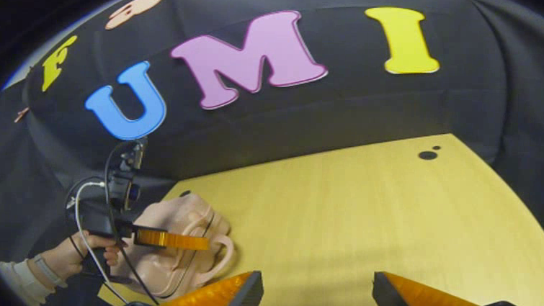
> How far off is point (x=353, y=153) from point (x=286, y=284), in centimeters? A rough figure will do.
49 cm
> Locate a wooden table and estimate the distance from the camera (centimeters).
(x=368, y=230), 37 cm
